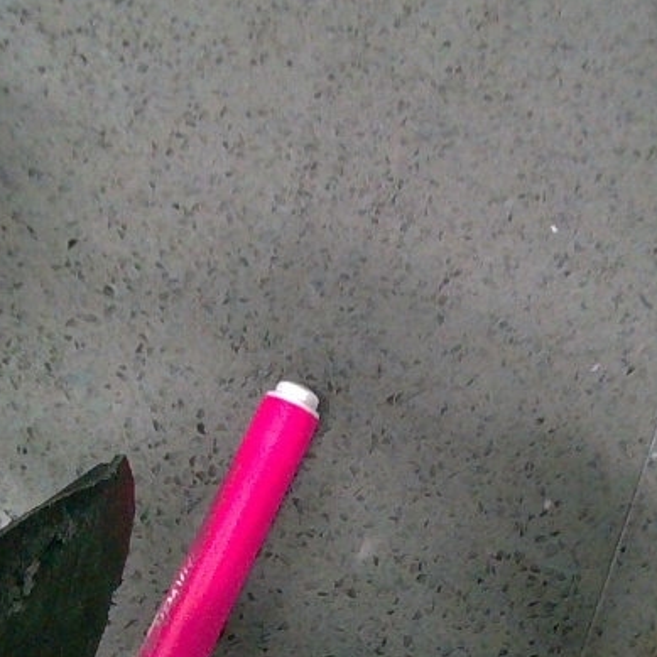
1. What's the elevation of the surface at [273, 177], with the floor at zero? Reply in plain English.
Measured up from the floor, the surface at [273, 177] is at 0 cm.
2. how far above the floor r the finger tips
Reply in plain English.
The fingertips are 8 cm off the floor.
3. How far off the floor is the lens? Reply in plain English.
The lens's height over the floor is 18 cm.
